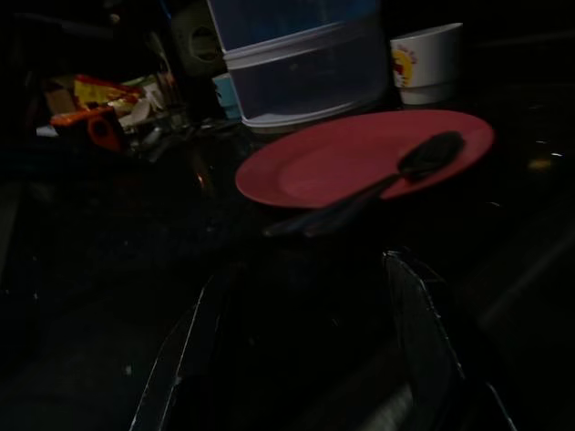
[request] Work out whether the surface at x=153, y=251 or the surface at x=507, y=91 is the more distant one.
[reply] surface at x=507, y=91
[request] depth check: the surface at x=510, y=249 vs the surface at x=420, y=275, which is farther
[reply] surface at x=510, y=249
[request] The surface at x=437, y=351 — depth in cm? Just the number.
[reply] 7.3
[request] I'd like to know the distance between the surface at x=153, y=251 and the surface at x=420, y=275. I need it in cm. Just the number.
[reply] 24.0
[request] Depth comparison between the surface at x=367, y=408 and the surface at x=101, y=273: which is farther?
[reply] surface at x=101, y=273
